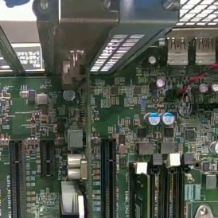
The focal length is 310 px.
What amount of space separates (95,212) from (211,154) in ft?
0.297

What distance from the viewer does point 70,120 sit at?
0.212 meters

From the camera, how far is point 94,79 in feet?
0.711

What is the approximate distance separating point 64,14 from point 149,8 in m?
0.028

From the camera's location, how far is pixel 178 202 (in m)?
0.219

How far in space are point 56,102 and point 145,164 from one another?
0.234 feet

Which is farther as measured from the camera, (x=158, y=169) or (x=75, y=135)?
(x=158, y=169)

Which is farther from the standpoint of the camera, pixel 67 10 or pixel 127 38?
pixel 127 38

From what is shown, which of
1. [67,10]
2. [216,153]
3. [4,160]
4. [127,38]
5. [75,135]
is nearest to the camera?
[67,10]

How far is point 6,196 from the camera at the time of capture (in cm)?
20.1

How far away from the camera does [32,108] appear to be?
8.20 inches

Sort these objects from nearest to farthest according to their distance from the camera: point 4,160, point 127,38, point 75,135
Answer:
1. point 127,38
2. point 75,135
3. point 4,160

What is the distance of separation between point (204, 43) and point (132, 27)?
0.356 ft

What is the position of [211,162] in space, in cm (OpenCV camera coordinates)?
(7.0, 3.8, 22.7)

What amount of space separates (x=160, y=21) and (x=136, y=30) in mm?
10

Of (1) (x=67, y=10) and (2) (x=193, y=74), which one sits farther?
(2) (x=193, y=74)

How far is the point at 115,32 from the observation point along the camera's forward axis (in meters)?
0.120

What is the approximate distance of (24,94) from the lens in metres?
0.208

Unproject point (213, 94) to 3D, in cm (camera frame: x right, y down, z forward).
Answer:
(7.0, -0.9, 22.9)

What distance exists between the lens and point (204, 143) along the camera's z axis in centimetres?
22.7

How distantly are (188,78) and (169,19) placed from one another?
0.386 feet

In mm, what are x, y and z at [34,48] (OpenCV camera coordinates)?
(-35, -28, 146)

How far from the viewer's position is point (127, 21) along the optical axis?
11.1 centimetres
